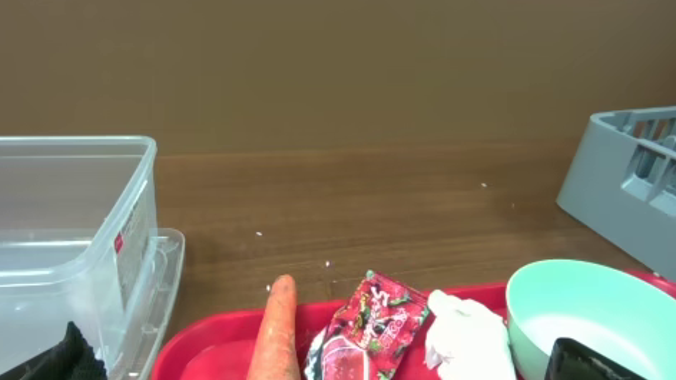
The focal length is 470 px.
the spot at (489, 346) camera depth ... 29 centimetres
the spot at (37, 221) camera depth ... 40 centimetres
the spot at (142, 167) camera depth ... 33 centimetres
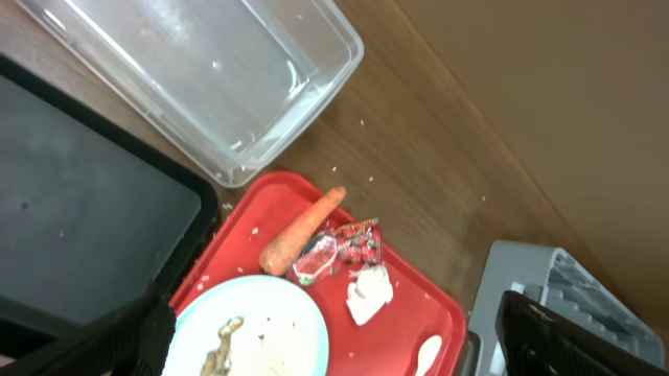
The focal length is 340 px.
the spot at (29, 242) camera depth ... 28 centimetres
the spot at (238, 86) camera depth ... 38 centimetres
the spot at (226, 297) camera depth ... 35 centimetres
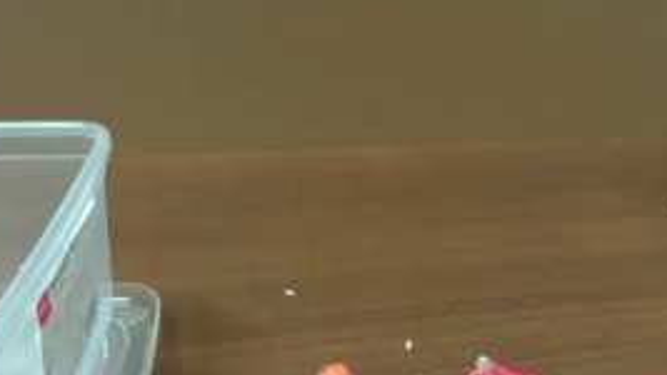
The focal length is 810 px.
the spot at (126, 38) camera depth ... 59 centimetres
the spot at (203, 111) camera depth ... 61 centimetres
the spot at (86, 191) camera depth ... 34 centimetres
